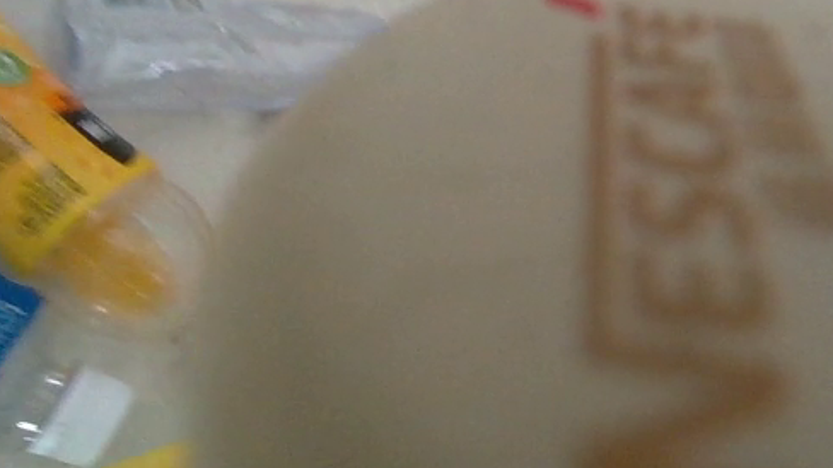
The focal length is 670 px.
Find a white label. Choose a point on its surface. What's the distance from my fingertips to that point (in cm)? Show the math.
Where the fingertips would meet: at (519, 425), depth ≈ 9.3 cm
White label: at (93, 407), depth ≈ 23.1 cm
Forward = object depth - fingertip depth = 23.1 - 9.3 = 13.8 cm
Right of the fingertips ≈ -14.8 cm
Down from the fingertips ≈ 4.7 cm
Total distance = √(forward² + right² + down²) = √(13.8² + (-14.8)² + 4.7²) = 20.8 cm
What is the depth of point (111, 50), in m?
0.283
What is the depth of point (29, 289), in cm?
23.3
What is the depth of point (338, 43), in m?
0.354
